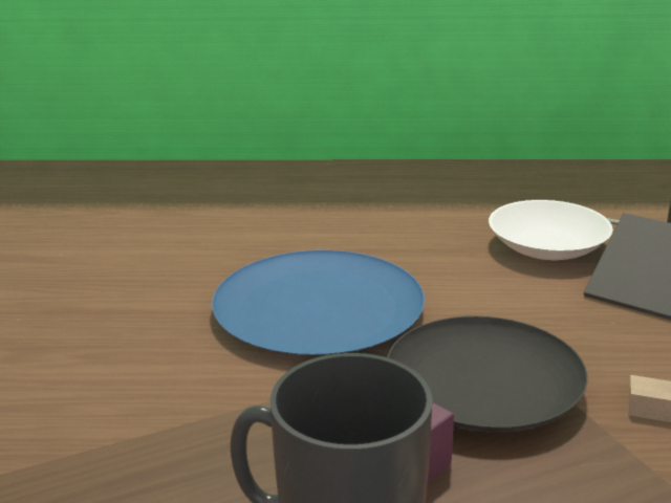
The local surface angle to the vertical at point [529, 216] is 47°.
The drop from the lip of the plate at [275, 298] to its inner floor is 0.4 in.
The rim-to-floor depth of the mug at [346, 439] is 4.3 in.
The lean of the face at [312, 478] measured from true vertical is 1°.
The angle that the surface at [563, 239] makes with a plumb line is 89°.
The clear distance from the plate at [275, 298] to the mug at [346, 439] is 6.2 in.
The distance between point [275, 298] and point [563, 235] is 12.7 in.
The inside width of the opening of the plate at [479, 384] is 5.9 in.
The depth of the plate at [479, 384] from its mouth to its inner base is 0.7 in.
